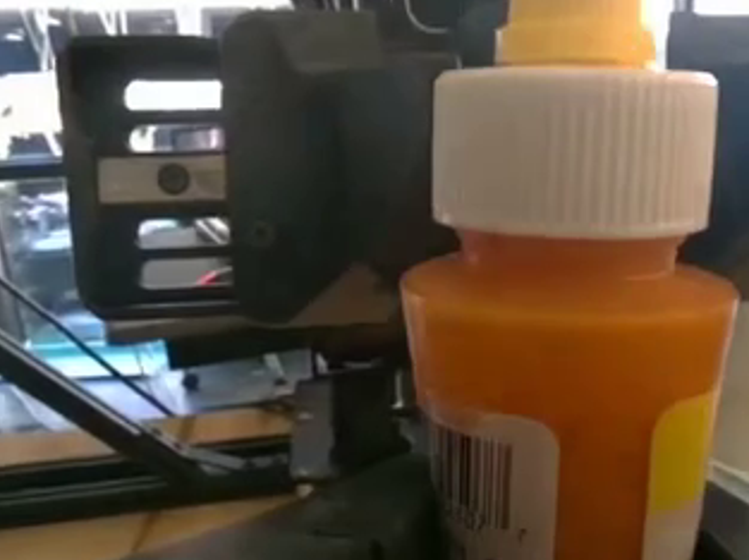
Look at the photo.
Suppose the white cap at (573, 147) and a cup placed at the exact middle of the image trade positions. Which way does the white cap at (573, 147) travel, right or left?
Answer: left
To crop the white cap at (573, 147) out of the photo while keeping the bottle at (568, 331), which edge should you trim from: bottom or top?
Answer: top
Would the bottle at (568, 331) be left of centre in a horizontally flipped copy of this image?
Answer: yes
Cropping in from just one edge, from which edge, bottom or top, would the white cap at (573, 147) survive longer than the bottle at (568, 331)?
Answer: bottom
